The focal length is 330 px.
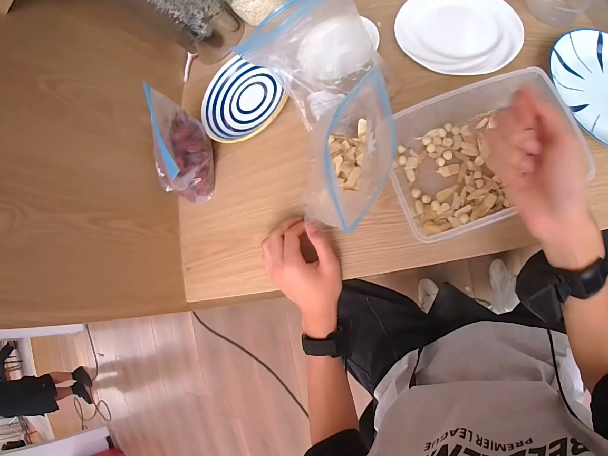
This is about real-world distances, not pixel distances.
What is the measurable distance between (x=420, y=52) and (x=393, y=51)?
0.145ft

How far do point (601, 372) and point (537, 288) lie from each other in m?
0.178

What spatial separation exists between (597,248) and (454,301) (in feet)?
1.460

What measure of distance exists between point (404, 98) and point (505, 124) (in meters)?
0.219

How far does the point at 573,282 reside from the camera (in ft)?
0.672

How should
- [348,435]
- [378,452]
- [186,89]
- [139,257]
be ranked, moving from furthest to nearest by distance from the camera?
[186,89] → [139,257] → [348,435] → [378,452]

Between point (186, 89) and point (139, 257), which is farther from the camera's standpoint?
point (186, 89)

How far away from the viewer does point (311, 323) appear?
16.04 inches

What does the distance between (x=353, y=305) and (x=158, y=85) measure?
0.609 meters

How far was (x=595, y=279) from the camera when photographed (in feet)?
0.618

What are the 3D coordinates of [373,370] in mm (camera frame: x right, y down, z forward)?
(126, 272, 567)

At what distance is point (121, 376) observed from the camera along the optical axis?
77.12 inches

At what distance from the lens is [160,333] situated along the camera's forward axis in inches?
69.51

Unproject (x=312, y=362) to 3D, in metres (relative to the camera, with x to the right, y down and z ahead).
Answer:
(0.007, 0.176, 0.400)

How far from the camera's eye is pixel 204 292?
527 mm

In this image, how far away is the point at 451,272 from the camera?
1100 mm

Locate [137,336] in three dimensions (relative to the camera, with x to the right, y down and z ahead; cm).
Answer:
(-115.2, 69.9, 189.0)

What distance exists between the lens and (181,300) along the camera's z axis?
53.5 cm

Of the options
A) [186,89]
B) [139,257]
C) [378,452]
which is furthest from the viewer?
[186,89]

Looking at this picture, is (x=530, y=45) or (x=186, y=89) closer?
(x=530, y=45)

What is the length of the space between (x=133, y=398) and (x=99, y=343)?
1.822 feet

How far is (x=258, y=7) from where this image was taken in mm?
488
